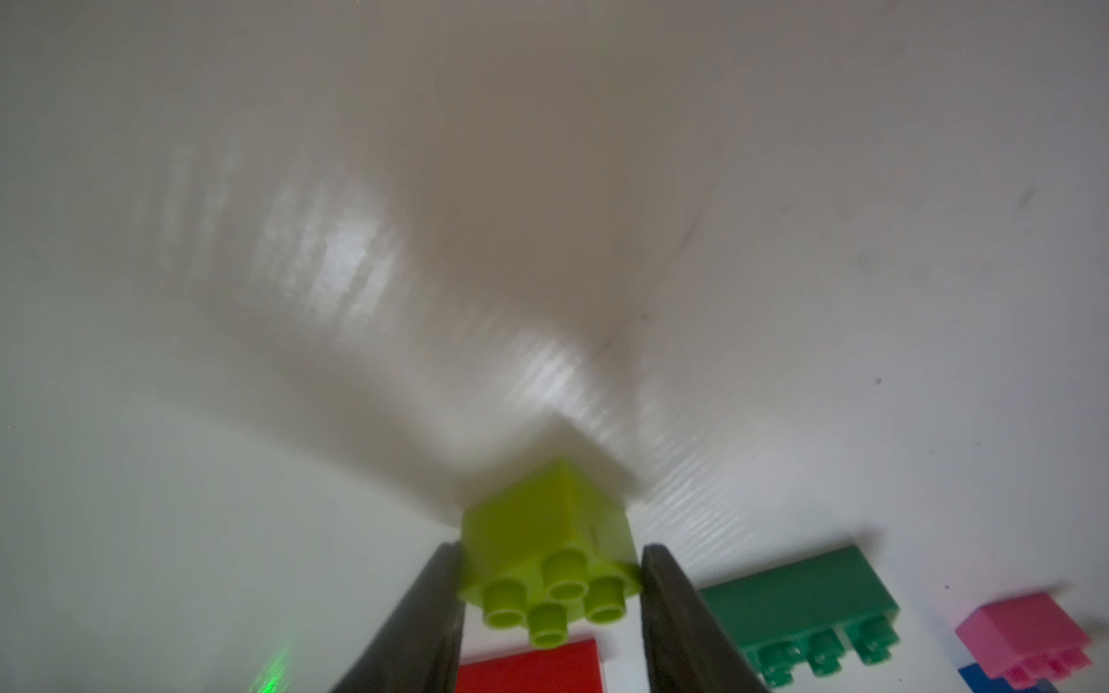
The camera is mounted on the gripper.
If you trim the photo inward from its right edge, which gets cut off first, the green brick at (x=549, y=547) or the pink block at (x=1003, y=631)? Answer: The pink block.
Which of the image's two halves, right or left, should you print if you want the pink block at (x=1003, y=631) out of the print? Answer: Left.
